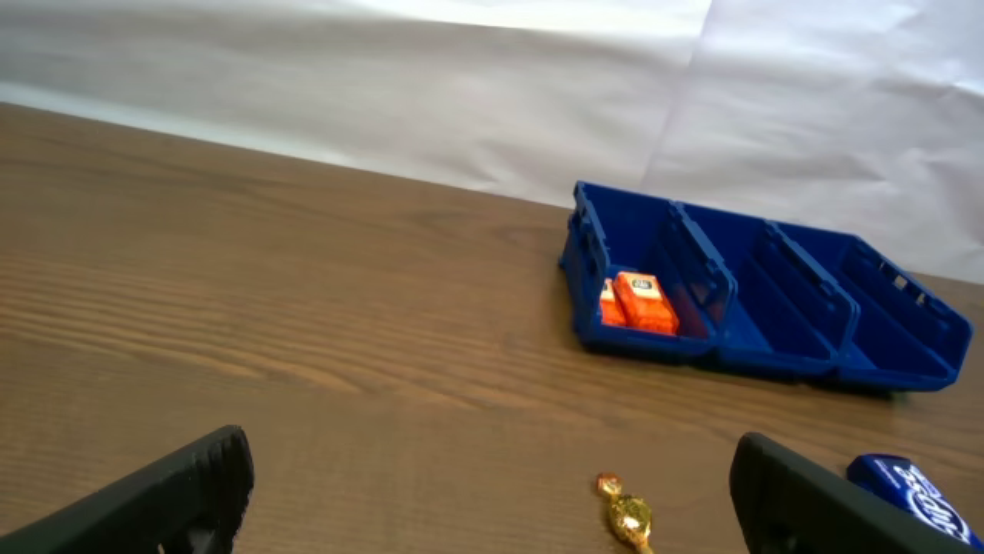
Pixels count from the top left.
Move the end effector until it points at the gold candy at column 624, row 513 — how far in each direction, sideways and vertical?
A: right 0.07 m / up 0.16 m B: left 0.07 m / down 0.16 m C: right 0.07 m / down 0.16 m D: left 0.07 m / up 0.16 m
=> C
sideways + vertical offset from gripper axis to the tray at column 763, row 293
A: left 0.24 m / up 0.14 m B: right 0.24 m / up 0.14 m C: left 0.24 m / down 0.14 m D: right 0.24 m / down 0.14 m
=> D
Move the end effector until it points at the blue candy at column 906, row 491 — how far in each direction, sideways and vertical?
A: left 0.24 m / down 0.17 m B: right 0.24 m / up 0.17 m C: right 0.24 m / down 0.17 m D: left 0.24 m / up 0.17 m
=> C
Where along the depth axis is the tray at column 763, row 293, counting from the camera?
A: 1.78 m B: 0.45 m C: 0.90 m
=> B
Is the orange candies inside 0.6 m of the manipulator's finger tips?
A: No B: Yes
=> B
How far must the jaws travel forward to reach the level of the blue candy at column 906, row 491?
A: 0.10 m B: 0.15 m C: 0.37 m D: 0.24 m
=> B
